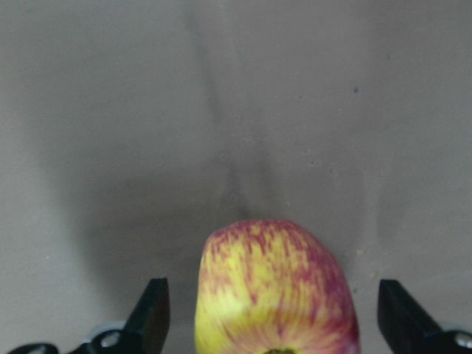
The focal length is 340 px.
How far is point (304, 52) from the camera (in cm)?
15.3
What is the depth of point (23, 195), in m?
0.172
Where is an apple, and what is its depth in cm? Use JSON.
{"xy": [274, 296], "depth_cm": 12.0}
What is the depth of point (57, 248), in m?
0.177
